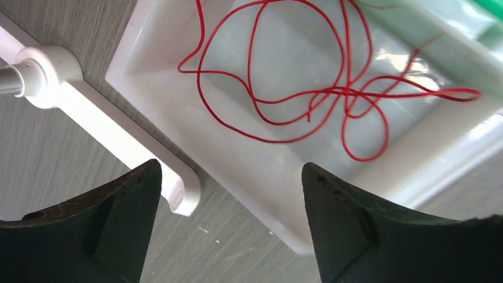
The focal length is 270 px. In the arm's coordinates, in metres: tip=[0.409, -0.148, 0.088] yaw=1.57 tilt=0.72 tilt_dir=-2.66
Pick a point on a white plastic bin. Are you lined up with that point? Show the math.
White plastic bin: at (446, 132)
Spot straight below the gripper: (263, 137)
Offset right in the image ≈ 0.106 m
Offset up in the image ≈ 0.019 m
Image right, in the arm's axes = (cos(yaw), sin(yaw)) = (cos(1.57), sin(1.57)) = (0.001, 1.000)
Image up, in the arm's axes = (-sin(yaw), cos(yaw)) = (-1.000, 0.001)
Move = offset right × image right + offset up × image up = 0.106 × (0.001, 1.000) + 0.019 × (-1.000, 0.001) = (-0.019, 0.106) m
Goal = tip + move = (0.409, -0.148) + (-0.019, 0.106) = (0.390, -0.042) m
Length of the move = √((-0.019)² + 0.106²) = 0.108 m
Lined up (within 0.02 m)? 0.108 ≥ 0.02, so no
